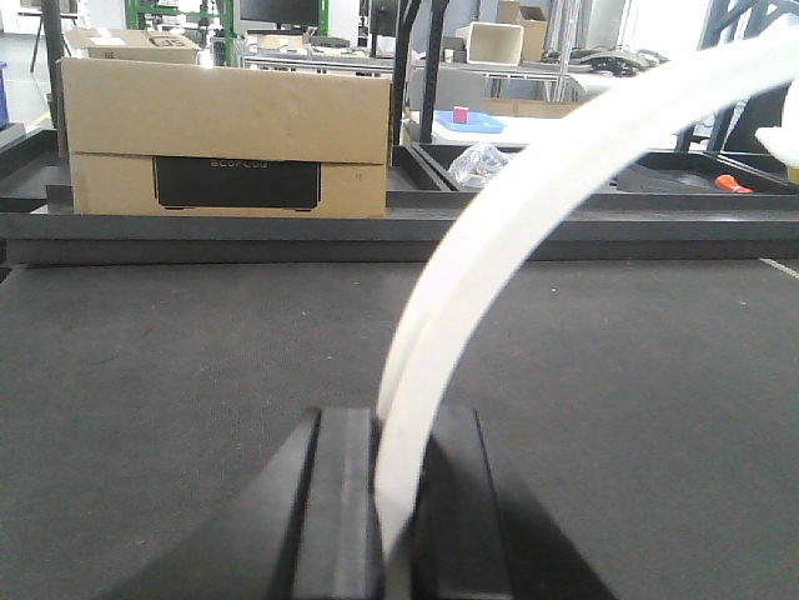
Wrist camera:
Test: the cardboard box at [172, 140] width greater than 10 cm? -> Yep
